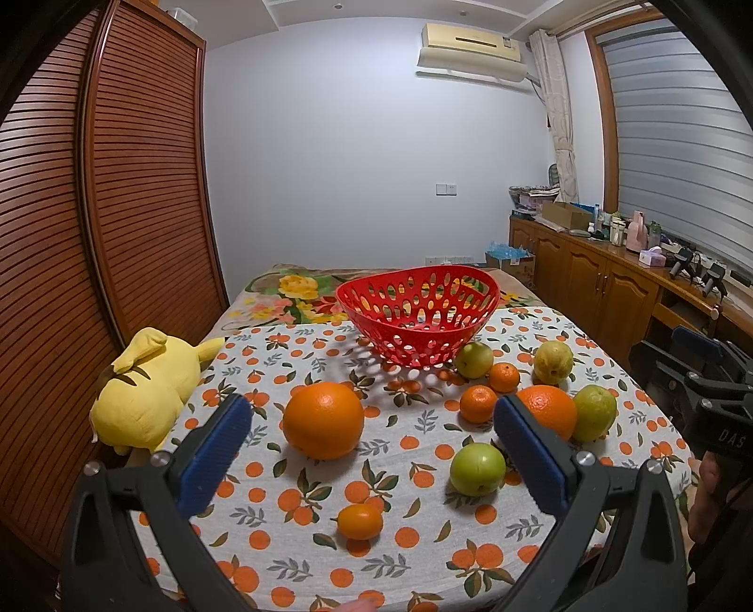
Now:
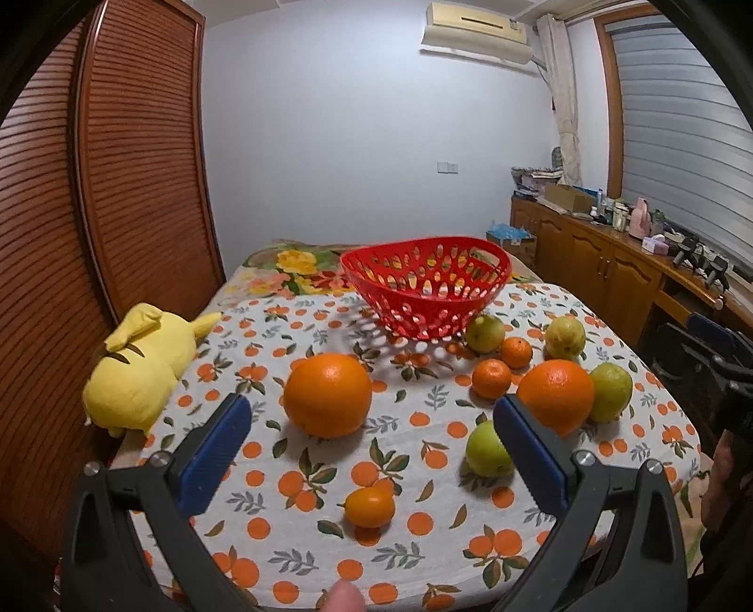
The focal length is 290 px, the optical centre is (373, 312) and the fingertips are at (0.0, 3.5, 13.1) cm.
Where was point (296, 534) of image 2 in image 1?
[293, 545]
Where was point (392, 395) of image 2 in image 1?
[384, 420]
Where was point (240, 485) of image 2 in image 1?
[243, 500]
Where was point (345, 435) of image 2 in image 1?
[339, 456]
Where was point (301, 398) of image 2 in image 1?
[300, 422]
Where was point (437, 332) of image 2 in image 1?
[428, 359]
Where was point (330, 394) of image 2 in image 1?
[325, 419]
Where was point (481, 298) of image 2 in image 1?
[471, 326]
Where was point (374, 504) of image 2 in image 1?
[363, 519]
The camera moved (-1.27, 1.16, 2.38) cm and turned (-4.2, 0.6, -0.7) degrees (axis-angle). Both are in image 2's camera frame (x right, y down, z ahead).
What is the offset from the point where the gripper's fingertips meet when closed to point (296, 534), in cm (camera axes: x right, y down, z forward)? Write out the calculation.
Match in image 1: (293, 545)
Lens distortion: too large to triangulate
Depth: about 17.4 cm
Right of the camera: about -6.1 cm
Down from the camera: about 17.6 cm
Offset = (right, down, depth) - fingertips = (-6.1, 17.6, 17.4) - (0.0, 3.5, 13.1) = (-6.1, 14.1, 4.3) cm
Between the fingers? no
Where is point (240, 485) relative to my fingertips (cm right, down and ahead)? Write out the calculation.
Match in image 1: (243, 500)
Lens distortion: too large to triangulate
Depth: about 20.9 cm
Right of the camera: about -12.1 cm
Down from the camera: about 15.7 cm
Offset = (right, down, depth) - fingertips = (-12.1, 15.7, 20.9) - (0.0, 3.5, 13.1) = (-12.1, 12.2, 7.8) cm
Between the fingers? no
